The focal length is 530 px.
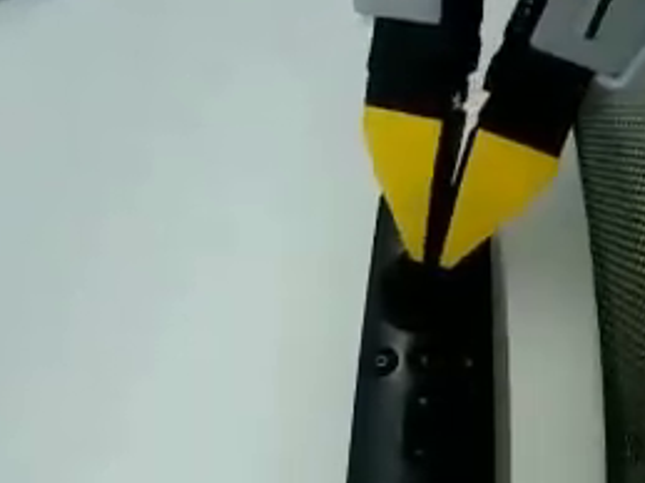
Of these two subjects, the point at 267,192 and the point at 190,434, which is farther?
the point at 267,192

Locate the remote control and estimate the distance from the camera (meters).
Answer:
[419,456], 0.121 meters

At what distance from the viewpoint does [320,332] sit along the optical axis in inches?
6.52

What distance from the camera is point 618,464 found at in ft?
0.421

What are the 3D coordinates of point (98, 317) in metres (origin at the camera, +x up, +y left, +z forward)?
(-0.026, 0.085, 0.184)

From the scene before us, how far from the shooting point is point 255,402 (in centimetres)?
15.4

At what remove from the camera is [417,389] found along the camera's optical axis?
132 mm

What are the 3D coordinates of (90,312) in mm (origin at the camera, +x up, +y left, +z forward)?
(-24, 89, 186)

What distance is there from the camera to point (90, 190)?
23.0 cm

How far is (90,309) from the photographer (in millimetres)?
186

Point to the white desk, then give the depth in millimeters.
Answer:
[46, 382], 170 millimeters

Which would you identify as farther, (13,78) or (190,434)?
(13,78)

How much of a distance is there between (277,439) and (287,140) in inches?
5.10

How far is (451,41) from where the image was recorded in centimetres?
11.7

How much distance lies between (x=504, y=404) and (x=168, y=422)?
103mm

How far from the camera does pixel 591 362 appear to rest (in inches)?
5.61

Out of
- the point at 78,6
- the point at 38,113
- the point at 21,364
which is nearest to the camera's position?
the point at 21,364

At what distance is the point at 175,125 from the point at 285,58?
0.069 meters

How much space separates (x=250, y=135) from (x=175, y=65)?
95 millimetres
